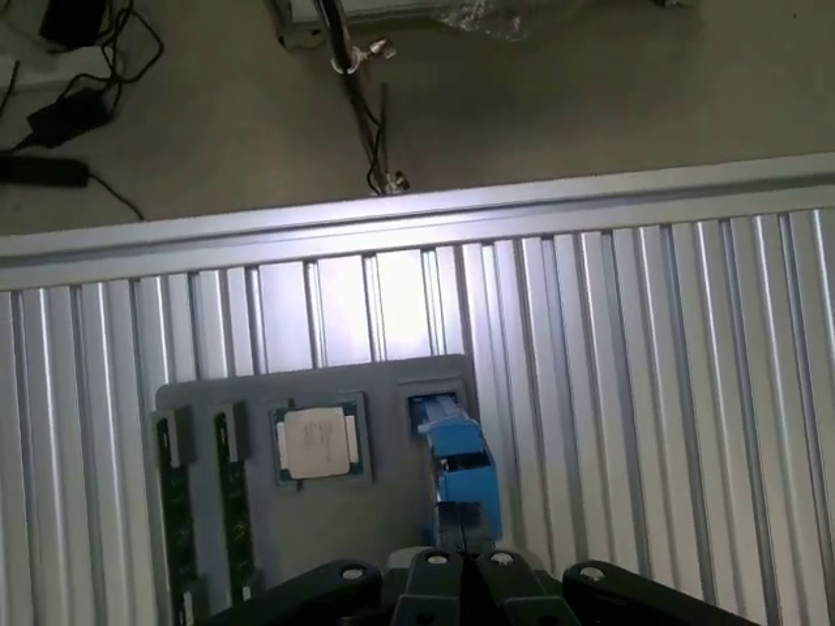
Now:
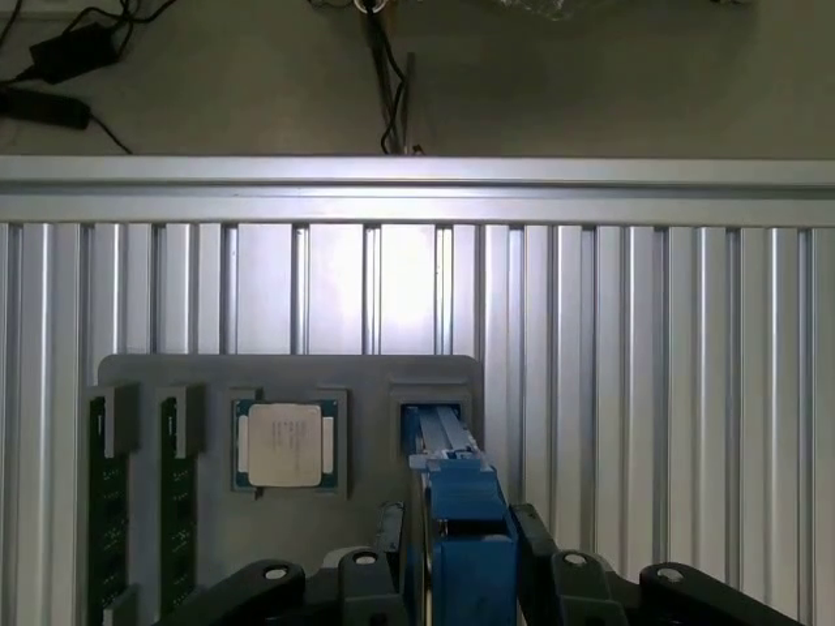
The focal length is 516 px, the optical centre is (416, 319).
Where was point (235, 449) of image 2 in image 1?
[276, 450]
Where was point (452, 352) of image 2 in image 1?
[446, 352]
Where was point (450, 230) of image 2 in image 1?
[433, 251]
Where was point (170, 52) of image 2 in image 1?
[158, 107]
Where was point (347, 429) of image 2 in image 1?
[366, 424]
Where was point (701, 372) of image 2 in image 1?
[653, 346]
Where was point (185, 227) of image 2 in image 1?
[215, 273]
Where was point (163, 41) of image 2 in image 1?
[150, 97]
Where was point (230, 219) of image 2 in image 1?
[251, 263]
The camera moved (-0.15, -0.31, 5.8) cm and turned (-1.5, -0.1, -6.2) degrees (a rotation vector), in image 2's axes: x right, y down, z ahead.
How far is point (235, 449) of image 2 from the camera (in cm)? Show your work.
Match in image 1: (276, 450)
Lens distortion: small
With the camera's turn undone = (276, 450) rotated by (1.5, 0.1, 6.2) degrees = (265, 420)
Parallax in x = 265 - 235 = 30 px
Pixels from centre = 265 - 416 = -151 px
Depth = (focal length * move right - pixels from centre * move ahead) / parallax = (516 * (-0.15) - (-151) * 5.8) / 30 = (-77.4 - (-875.8)) / 30 = 798.4 / 30 = 26.6 cm
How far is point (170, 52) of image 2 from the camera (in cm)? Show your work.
Match in image 1: (158, 107)
Lens distortion: small
With the camera's turn undone = (158, 107) rotated by (1.5, 0.1, 6.2) degrees = (181, 64)
Parallax in y = 64 - 52 = 12 px
Pixels from centre = 64 - 319 = -255 px
Depth = (focal length * move down - pixels from centre * move ahead) / parallax = (516 * (-0.31) - (-255) * 5.8) / 12 = (-159.96 - (-1479)) / 12 = 1319.04 / 12 = 109.9 cm
